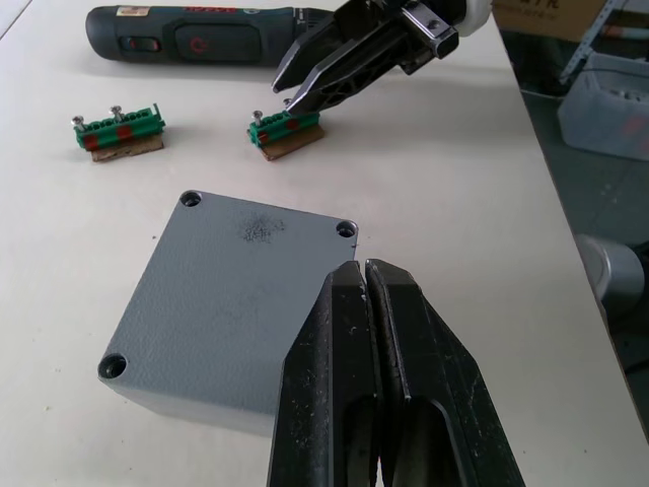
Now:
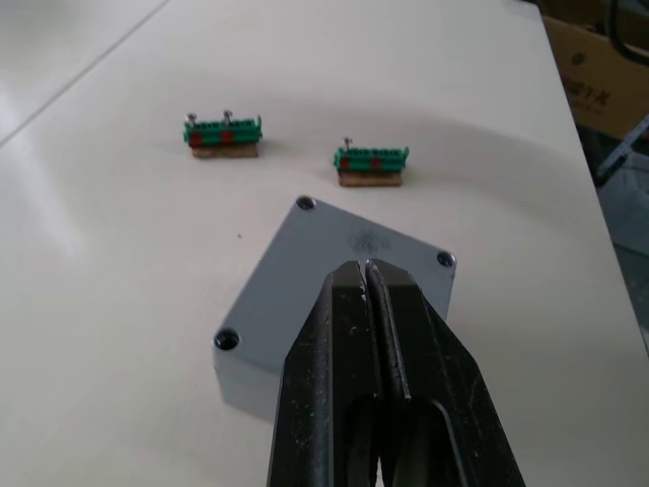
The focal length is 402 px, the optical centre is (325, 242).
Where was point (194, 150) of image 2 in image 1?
[93, 154]
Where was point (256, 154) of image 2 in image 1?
[161, 145]
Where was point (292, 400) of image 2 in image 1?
on the gripper
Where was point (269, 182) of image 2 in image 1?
[179, 172]
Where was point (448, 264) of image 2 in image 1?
[350, 233]
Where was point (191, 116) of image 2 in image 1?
[76, 119]
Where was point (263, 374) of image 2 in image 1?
[157, 395]
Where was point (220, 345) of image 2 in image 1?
[107, 373]
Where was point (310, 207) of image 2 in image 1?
[196, 202]
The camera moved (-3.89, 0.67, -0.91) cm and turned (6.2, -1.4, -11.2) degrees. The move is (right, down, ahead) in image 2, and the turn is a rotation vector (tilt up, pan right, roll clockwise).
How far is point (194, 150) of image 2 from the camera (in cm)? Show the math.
Same point in image 1: (93, 154)
Lens distortion: small
Without the rotation = (93, 154) rotated by (-6.2, 1.4, 11.2) degrees = (127, 159)
Parallax in x = 127 - 194 = -67 px
Pixels from centre = 127 - 325 = -198 px
Depth = (focal length × move right - pixels from centre × move ahead) / parallax = (402 × (-3.89) - (-198) × (-0.91)) / (-67) = (-1563.78 - 180.18) / (-67) = -1743.96 / (-67) = 26.0 cm
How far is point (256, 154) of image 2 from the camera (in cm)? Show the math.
Same point in image 1: (161, 145)
Lens distortion: small
Without the rotation = (161, 145) rotated by (-6.2, 1.4, 11.2) degrees = (193, 163)
Parallax in x = 193 - 256 = -63 px
Pixels from centre = 193 - 325 = -132 px
Depth = (focal length × move right - pixels from centre × move ahead) / parallax = (402 × (-3.89) - (-132) × (-0.91)) / (-63) = (-1563.78 - 120.12) / (-63) = -1683.9 / (-63) = 26.7 cm
